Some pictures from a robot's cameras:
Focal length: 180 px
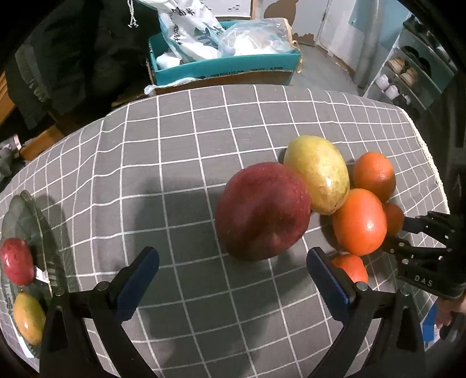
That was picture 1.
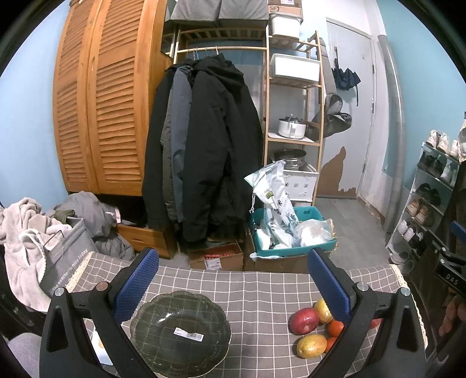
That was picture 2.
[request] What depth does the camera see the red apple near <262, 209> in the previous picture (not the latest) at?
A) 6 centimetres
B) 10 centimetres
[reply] B
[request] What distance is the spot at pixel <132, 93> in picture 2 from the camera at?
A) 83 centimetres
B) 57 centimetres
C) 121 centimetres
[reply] B
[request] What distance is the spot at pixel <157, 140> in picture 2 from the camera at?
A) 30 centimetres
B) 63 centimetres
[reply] B
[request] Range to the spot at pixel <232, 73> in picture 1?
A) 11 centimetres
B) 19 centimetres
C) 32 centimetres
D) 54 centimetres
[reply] C
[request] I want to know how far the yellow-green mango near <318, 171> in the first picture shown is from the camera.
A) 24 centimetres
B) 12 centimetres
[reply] B
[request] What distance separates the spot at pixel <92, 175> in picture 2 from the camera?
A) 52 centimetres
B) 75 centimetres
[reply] B
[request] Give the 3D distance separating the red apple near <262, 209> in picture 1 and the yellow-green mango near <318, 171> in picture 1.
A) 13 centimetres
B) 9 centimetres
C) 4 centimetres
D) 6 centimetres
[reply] D
